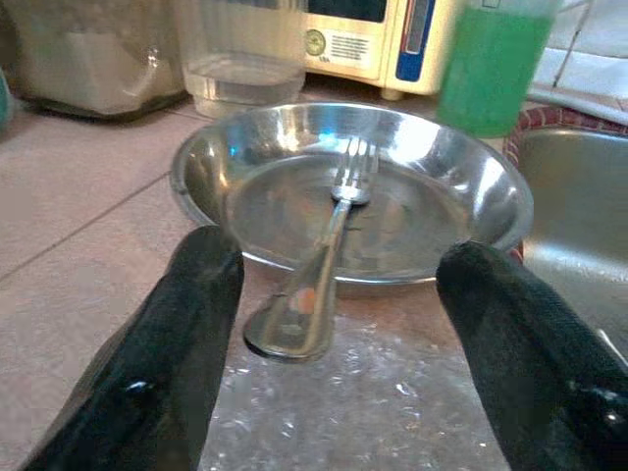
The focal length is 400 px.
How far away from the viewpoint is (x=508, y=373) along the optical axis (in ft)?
0.232

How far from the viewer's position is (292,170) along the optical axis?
0.744 ft

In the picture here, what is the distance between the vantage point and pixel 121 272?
0.532 feet

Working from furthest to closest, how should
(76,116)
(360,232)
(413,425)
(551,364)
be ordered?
(76,116) > (360,232) > (413,425) > (551,364)

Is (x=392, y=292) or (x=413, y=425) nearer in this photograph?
(x=413, y=425)

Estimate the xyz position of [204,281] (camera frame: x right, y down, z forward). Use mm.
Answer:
(-22, 9, 77)

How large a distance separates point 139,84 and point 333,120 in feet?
0.426

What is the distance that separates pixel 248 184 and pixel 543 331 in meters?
0.166

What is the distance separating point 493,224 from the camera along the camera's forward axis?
17.8cm

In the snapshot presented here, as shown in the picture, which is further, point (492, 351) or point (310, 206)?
point (310, 206)

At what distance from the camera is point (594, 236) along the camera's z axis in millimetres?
392

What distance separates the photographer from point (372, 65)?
0.993 ft

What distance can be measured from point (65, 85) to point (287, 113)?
149 mm

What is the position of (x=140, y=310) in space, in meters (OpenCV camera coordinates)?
(-0.030, 0.013, 0.068)

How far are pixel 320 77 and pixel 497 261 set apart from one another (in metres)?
0.312

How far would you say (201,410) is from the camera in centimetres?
6.7

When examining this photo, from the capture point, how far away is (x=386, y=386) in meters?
0.115
